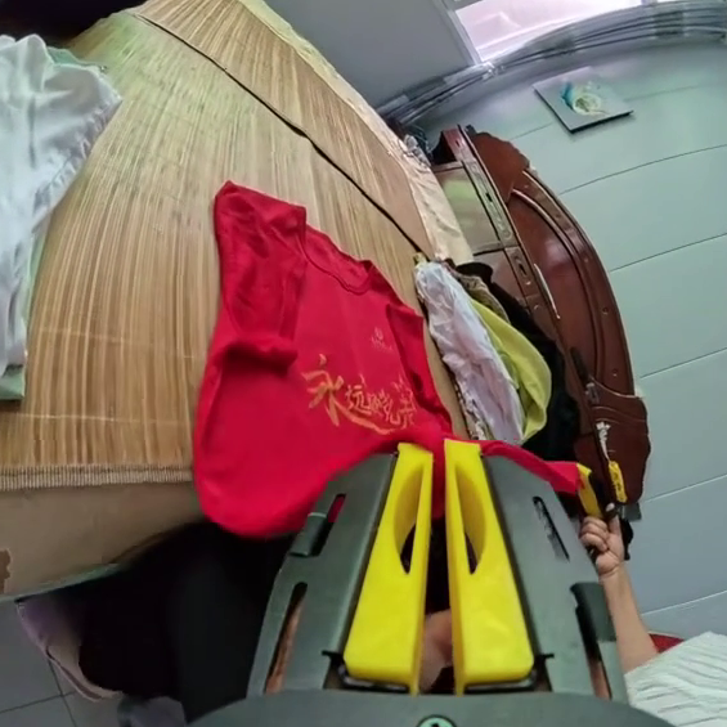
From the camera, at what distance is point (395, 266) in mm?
957

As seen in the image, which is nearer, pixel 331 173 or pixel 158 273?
pixel 158 273

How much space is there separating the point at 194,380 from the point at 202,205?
0.244 metres

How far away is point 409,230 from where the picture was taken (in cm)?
121.6

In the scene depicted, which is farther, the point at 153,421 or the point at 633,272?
the point at 633,272

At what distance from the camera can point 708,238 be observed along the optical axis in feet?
4.151

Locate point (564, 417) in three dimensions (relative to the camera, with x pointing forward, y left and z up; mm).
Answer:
(1070, -659, -157)

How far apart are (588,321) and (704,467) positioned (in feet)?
2.920

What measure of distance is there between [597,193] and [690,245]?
57.4cm

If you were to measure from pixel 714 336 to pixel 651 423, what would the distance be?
54.7 centimetres

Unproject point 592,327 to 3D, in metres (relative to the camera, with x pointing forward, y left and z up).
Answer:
(1.497, -1.051, 0.217)

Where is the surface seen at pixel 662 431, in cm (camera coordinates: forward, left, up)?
(126.1, -134.2, -24.3)

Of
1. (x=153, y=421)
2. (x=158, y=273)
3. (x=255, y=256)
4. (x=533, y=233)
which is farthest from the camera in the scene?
(x=533, y=233)

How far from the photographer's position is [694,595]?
96.0 cm

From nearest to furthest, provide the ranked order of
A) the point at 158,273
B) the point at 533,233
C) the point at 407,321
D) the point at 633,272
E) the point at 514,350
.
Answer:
the point at 158,273
the point at 407,321
the point at 514,350
the point at 633,272
the point at 533,233

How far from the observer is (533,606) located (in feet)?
0.183

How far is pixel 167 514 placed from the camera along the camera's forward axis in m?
0.275

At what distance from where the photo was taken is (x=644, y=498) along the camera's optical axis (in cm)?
124.0

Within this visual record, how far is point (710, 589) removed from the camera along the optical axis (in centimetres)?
91.8

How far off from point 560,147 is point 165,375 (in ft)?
7.949

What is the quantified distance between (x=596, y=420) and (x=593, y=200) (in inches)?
48.60

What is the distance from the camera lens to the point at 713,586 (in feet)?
3.007
